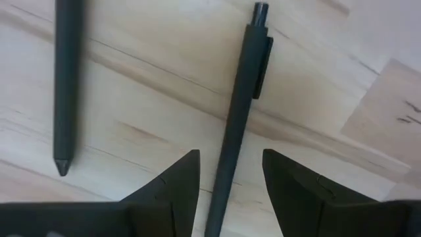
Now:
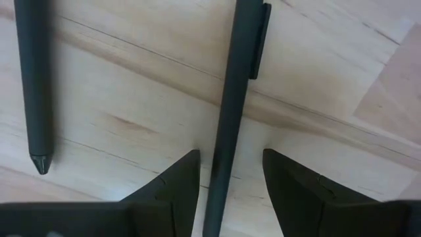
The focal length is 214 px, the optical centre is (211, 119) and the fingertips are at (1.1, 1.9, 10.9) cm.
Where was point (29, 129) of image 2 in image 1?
[55, 134]
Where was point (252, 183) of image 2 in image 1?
[252, 189]
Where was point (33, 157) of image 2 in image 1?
[57, 161]
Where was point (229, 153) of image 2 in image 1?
[233, 159]
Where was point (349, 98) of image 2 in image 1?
[337, 117]
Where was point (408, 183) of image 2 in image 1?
[387, 192]
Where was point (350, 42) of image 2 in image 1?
[338, 70]
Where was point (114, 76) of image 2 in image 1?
[133, 91]
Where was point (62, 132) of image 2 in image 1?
[83, 139]
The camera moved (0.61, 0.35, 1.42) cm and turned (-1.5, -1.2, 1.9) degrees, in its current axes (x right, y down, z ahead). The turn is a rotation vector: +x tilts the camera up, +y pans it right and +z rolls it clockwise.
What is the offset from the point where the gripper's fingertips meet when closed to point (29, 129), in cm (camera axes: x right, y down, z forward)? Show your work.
Match in image 1: (55, 134)
Lens distortion: small
Without the rotation = (55, 134) rotated by (1.5, 1.2, -1.9) degrees = (63, 133)
Shift in x = 63 - 29 = 34 px
Pixels from centre = 63 - 211 = -148 px
Depth = (focal length * move right - pixels from centre * move ahead) / shift = (214 * 0.61 - (-148) * 1.42) / 34 = (130.54 - (-210.16)) / 34 = 340.7 / 34 = 10.0 cm
Right of the camera = (x - centre x) * depth / focal length = (29 - 211) * 10.0 / 214 = -8.5 cm
Down from the camera = (y - centre y) * depth / focal length = (129 - 119) * 10.0 / 214 = 0.5 cm
From the fingertips = (right, down, depth) - fingertips = (-8.5, 0.5, 10.0) - (1.1, 1.9, 10.9) = (-9.6, -1.4, -0.9) cm
Would the fingertips close on that exact spot? no
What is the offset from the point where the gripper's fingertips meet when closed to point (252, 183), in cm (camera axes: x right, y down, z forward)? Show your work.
Match in image 1: (252, 189)
Lens distortion: small
Without the rotation = (252, 189) rotated by (1.5, 1.2, -1.9) degrees = (259, 182)
Shift in x = 259 - 252 = 7 px, too small to triangulate
Estimated depth ≈ 11.4 cm
Right of the camera = (x - centre x) * depth / focal length = (252 - 211) * 11.4 / 214 = 2.2 cm
Down from the camera = (y - centre y) * depth / focal length = (183 - 119) * 11.4 / 214 = 3.4 cm
From the fingertips = (right, down, depth) - fingertips = (2.2, 3.4, 11.4) - (1.1, 1.9, 10.9) = (1.1, 1.5, 0.5) cm
Would the fingertips close on that exact spot? maybe
